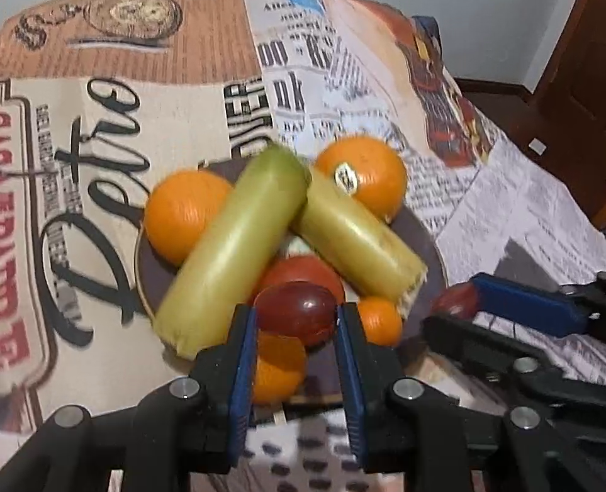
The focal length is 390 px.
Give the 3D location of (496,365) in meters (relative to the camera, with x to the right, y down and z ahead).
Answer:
(0.067, 0.043, 0.118)

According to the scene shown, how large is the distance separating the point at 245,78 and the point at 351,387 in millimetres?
366

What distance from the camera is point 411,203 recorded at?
1.007 feet

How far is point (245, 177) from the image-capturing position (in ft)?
0.602

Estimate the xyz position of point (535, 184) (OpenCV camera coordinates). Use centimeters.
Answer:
(24.7, -6.1, 35.4)

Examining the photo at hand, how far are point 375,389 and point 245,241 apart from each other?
107 millimetres

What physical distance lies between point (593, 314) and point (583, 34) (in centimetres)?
212.3

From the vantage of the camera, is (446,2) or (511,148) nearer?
(511,148)

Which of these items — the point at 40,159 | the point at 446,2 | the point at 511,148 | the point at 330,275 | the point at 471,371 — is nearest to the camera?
the point at 471,371

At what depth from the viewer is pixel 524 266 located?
0.282 meters

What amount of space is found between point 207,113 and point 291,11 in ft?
0.756

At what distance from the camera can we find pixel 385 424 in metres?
0.074

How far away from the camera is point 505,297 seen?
0.502 feet

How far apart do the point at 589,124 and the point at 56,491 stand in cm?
220.7

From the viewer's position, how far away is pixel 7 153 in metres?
0.257

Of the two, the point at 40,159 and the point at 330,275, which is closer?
the point at 330,275

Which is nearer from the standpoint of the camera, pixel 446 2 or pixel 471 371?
pixel 471 371

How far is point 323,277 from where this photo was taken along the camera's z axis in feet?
0.613

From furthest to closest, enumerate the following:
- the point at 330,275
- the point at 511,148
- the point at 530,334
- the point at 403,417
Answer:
the point at 511,148, the point at 530,334, the point at 330,275, the point at 403,417

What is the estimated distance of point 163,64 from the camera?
368mm

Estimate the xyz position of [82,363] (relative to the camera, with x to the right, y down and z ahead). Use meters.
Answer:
(-0.117, 0.065, 0.176)

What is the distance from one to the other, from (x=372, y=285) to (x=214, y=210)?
0.312 feet

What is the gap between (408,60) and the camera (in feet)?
1.408
